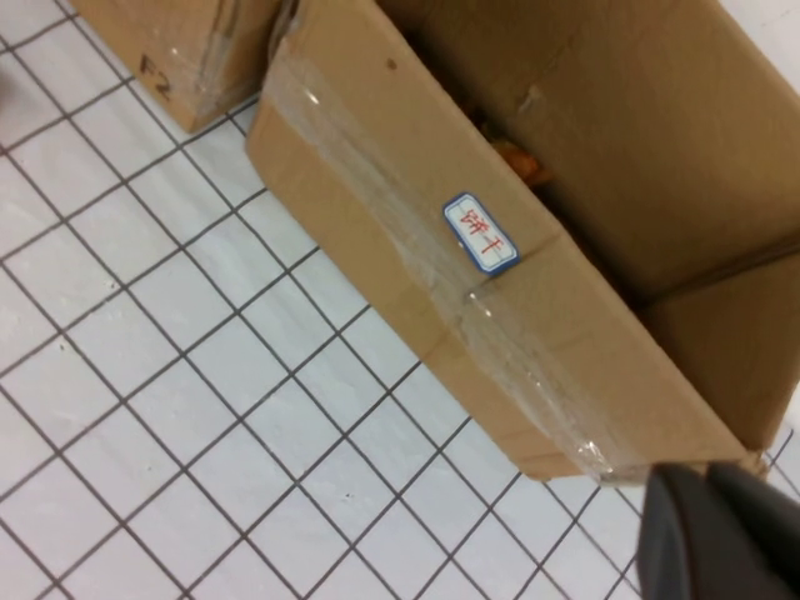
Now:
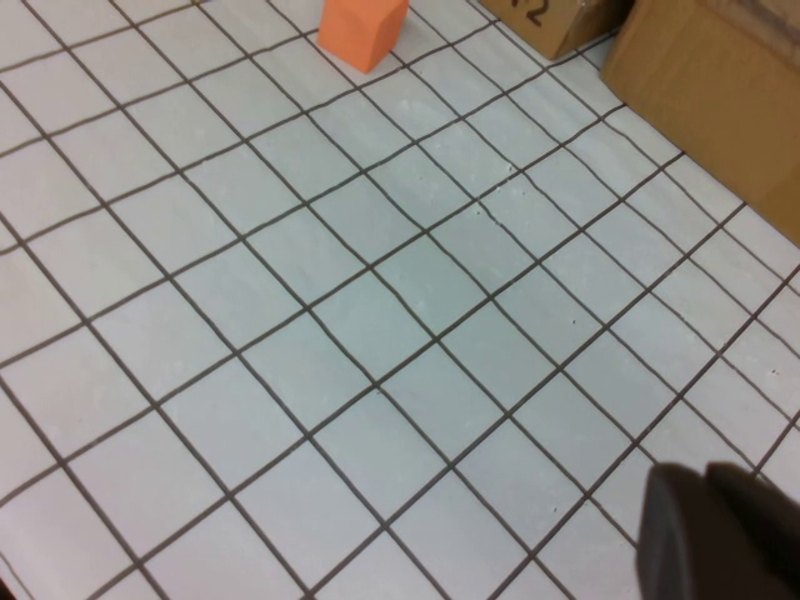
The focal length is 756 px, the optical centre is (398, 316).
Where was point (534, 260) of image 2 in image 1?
[119, 400]
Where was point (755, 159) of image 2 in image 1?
[371, 277]
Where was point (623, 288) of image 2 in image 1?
[214, 420]
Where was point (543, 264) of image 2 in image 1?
[128, 403]
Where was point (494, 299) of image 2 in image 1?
[63, 454]
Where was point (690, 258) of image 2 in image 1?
[295, 377]
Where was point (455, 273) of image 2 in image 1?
[22, 426]
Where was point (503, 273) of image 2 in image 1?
[79, 417]
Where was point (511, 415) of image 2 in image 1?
[59, 582]
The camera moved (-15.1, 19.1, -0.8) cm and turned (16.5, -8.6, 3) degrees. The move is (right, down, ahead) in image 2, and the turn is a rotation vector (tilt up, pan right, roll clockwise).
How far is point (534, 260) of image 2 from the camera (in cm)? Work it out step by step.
Match in image 1: (119, 400)
Lens distortion: small
Corrected for the turn = (119, 400) rotated by (-16.5, 8.6, -3) degrees = (237, 638)
Shift in y = 638 - 260 = 378 px
Pixels from centre = 638 - 316 = 322 px
Depth = (focal length × move down - pixels from centre × move ahead) / shift = (756 × 19.1 - 322 × (-0.8)) / 378 = (14439.6 - (-257.6)) / 378 = 14697.2 / 378 = 38.9 cm
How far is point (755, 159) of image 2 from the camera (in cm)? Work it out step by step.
Match in image 1: (371, 277)
Lens distortion: small
Corrected for the turn = (371, 277) rotated by (-16.5, 8.6, -3) degrees = (490, 497)
Shift in y = 497 - 159 = 338 px
Pixels from centre = 497 - 316 = 181 px
Depth = (focal length × move down - pixels from centre × move ahead) / shift = (756 × 19.1 - 181 × (-0.8)) / 338 = (14439.6 - (-144.8)) / 338 = 14584.4 / 338 = 43.1 cm
